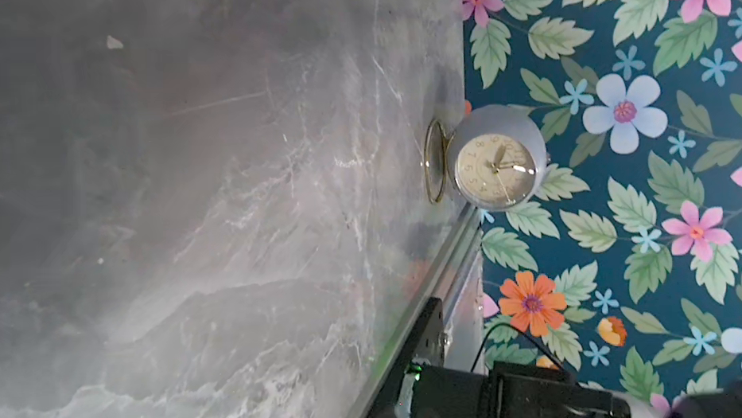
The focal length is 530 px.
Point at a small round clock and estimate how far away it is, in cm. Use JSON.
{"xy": [493, 154], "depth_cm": 46.2}
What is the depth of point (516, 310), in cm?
72.9
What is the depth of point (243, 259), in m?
0.223
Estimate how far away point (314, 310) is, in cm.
28.3
